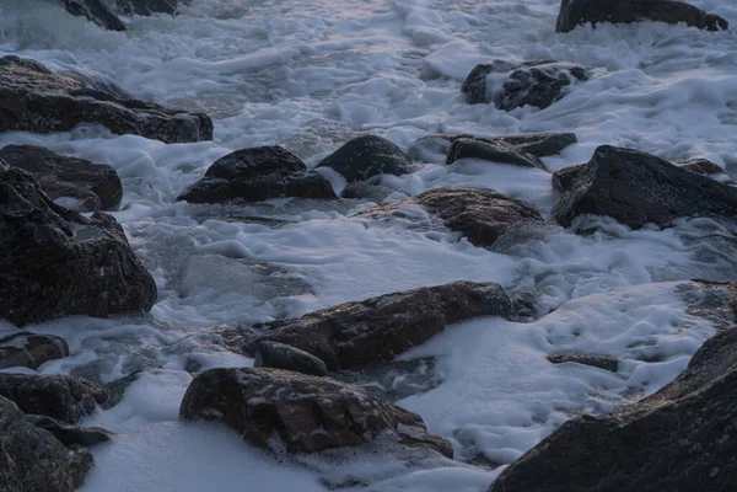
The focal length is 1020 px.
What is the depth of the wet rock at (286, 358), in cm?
371.7
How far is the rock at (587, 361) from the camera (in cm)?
407.0
